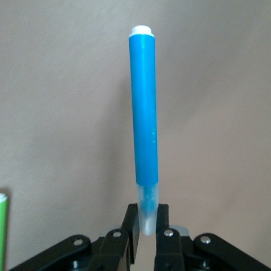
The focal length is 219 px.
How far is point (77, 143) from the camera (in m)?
0.245
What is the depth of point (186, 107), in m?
0.274
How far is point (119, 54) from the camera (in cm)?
23.8
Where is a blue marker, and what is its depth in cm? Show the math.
Pixel: (143, 113)
Edges: (141, 25), (150, 235)
Apparent size = √((150 - 141)² + (235 - 25)²) = 210 px
Real size ≈ 13.0 cm
Distance from the camera = focal length · real size / apparent size = 219 · 13.0 / 210 = 13.6 cm
